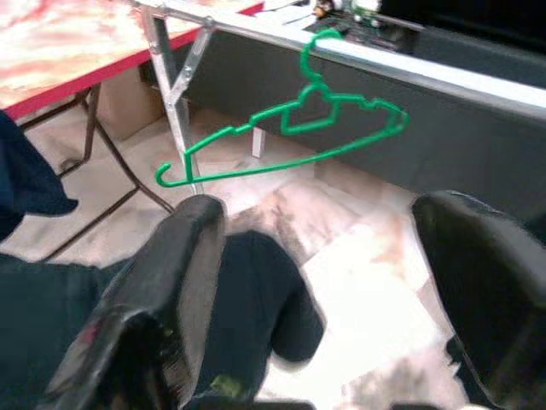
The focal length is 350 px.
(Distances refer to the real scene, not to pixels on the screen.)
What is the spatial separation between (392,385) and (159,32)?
37.79 inches

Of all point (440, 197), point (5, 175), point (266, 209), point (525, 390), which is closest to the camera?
point (525, 390)

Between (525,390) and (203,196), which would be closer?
(525,390)

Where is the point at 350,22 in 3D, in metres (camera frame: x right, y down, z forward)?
(0.255, -0.597, 1.133)

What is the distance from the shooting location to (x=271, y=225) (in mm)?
1227

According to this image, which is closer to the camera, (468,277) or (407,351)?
(468,277)

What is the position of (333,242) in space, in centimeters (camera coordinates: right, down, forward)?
(21.3, 14.2, 120.7)

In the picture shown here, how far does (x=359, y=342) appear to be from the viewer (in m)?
0.965

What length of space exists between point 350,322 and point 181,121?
0.752 metres

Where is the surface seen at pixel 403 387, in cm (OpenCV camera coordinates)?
(34.4, 48.8, 89.7)

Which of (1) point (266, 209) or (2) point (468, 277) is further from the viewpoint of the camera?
(1) point (266, 209)

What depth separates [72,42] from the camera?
56.3 centimetres

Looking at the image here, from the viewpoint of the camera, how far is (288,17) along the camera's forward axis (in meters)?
1.022

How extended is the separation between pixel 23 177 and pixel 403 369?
38.23 inches

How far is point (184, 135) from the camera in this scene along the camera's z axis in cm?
60.8

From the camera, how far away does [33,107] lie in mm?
453

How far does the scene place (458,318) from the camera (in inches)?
3.21

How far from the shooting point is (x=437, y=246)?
8.9 cm

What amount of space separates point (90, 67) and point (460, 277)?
0.579 metres

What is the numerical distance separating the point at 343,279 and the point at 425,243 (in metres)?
1.053

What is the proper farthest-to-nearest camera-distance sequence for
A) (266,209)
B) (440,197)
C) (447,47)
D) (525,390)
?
(266,209) > (447,47) > (440,197) > (525,390)

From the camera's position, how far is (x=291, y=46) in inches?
15.46

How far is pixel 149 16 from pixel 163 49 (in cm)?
4.8
